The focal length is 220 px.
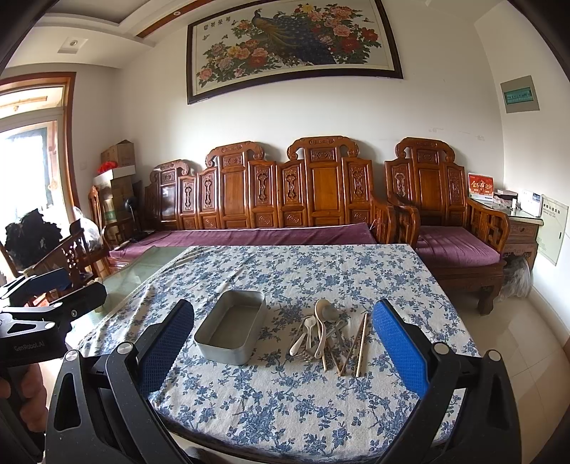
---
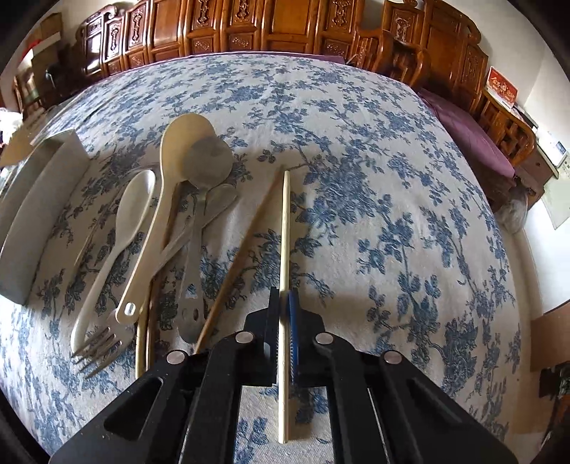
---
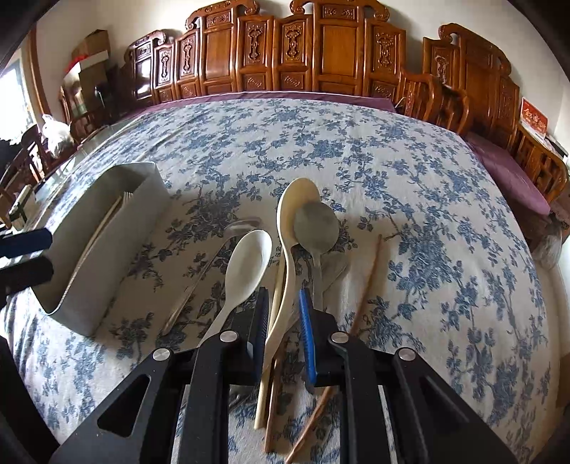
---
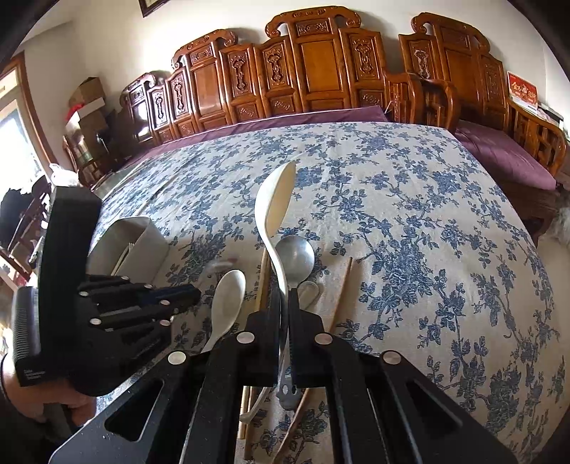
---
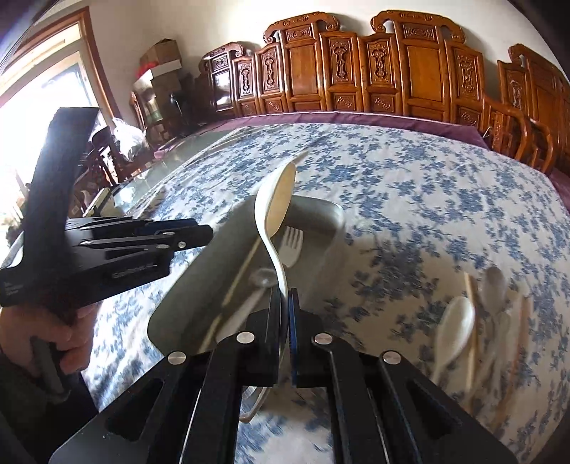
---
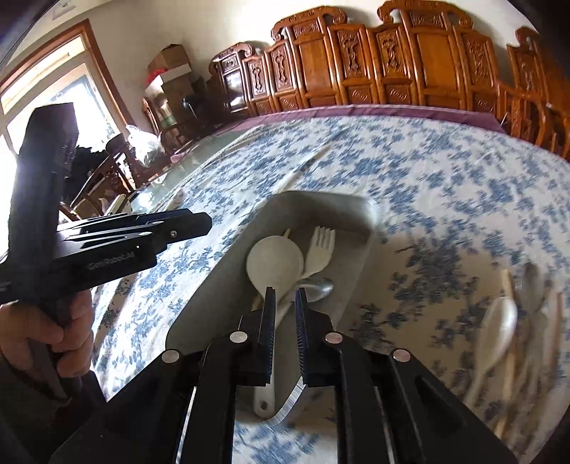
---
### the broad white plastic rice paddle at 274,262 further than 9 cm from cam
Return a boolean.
true

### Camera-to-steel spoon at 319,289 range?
20 cm

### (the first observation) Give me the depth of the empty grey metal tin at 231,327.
51 cm

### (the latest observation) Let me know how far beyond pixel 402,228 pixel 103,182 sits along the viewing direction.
86 cm

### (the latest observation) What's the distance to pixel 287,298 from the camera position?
20 cm

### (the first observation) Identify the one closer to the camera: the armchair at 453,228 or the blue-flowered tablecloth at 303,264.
the blue-flowered tablecloth

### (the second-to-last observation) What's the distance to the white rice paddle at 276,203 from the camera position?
14 cm

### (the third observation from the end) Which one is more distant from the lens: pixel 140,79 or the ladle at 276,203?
pixel 140,79

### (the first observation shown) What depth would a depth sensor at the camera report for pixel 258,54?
127 cm

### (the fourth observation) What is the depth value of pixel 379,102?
88 cm

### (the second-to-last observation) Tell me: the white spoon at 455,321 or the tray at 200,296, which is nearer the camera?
the white spoon

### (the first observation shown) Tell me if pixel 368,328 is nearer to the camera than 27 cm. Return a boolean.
false

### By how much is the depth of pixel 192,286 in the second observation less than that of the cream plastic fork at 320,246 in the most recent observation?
9 cm

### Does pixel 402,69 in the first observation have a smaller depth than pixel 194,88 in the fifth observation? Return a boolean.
true

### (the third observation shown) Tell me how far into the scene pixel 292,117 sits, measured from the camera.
40 cm

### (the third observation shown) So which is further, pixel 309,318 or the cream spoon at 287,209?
the cream spoon at 287,209

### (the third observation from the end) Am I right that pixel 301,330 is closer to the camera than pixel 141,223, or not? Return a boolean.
true

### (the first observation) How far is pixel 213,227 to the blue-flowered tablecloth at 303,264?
117 cm

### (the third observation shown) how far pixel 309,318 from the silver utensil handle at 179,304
12 cm

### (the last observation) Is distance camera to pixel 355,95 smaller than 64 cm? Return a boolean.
false

